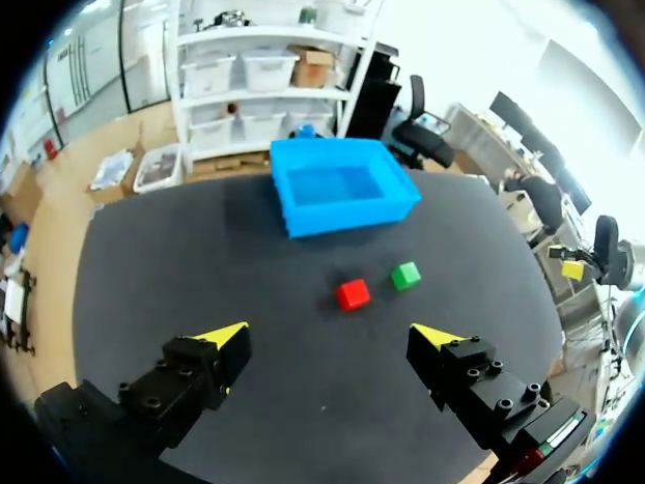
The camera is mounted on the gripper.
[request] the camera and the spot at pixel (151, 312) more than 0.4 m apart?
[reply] No.
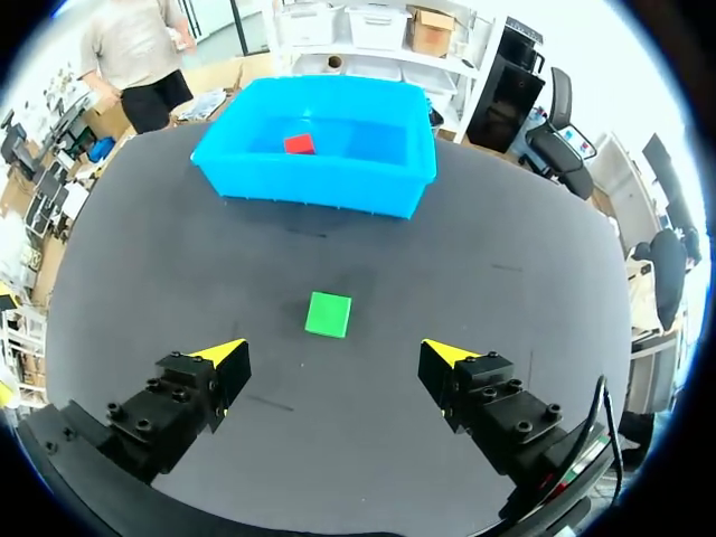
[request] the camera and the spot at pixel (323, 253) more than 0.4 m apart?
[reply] No.
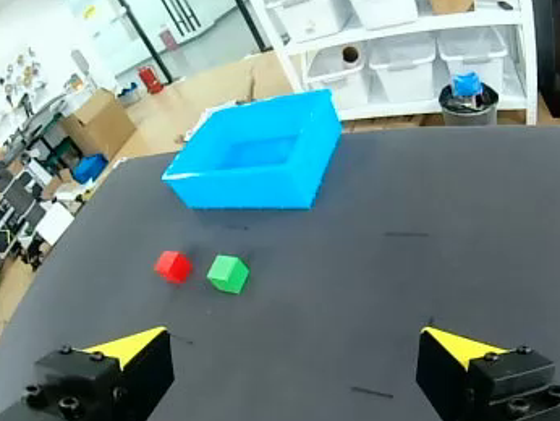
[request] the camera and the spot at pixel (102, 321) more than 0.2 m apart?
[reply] Yes.
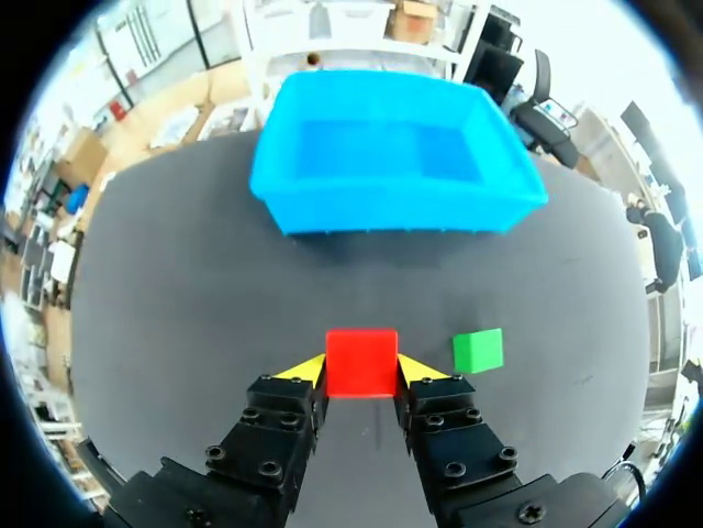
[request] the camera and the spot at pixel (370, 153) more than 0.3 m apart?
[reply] No.
